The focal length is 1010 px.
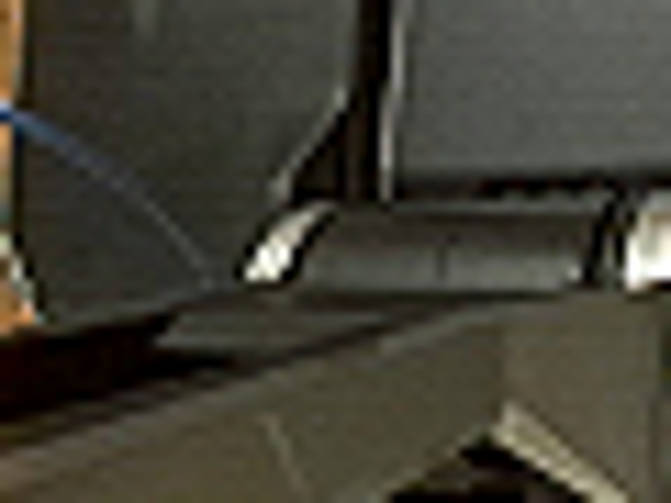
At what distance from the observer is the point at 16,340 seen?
9.77 inches

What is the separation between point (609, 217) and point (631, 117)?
12.0cm

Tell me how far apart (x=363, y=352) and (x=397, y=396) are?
13mm

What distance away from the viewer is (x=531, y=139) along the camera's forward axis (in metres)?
0.47

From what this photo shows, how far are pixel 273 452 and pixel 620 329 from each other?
0.15m

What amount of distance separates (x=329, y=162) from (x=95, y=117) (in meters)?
0.15

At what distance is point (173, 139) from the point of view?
0.55 metres

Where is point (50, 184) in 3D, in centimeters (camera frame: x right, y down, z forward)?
(-15.0, -3.9, 60.0)

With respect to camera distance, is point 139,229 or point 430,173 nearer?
point 430,173

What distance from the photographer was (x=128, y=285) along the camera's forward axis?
1.844 ft

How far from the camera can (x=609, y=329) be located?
0.30 meters

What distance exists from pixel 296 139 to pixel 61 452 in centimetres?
36.5

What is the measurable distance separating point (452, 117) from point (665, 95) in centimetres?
10.7

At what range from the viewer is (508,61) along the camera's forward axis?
0.48 meters

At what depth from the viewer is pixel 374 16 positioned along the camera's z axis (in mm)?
501

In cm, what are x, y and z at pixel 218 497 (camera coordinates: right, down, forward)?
(-1.7, 3.8, 17.1)

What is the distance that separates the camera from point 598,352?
0.29 meters

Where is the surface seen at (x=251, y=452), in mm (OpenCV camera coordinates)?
(-13, 33, 179)

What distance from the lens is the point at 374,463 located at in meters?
0.21
